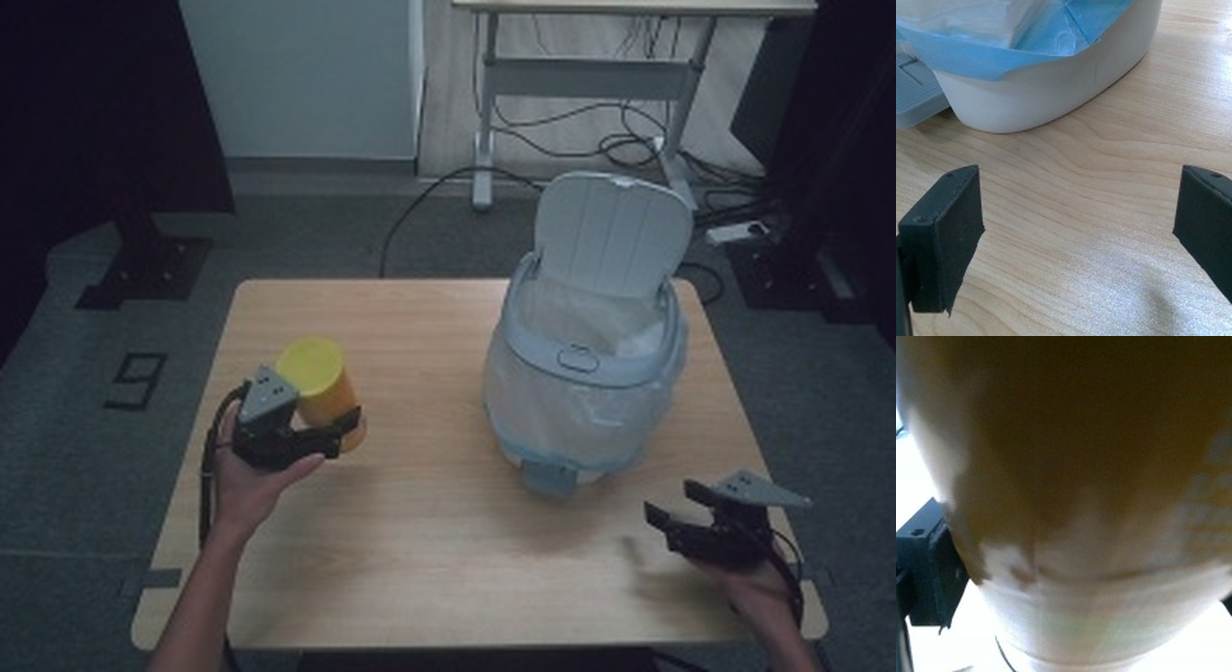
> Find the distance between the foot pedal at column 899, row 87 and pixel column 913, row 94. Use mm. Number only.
14
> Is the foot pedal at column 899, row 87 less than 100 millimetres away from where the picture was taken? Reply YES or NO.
NO
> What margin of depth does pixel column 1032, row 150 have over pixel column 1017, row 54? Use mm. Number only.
56
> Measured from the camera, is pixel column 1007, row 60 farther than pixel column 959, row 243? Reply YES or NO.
YES
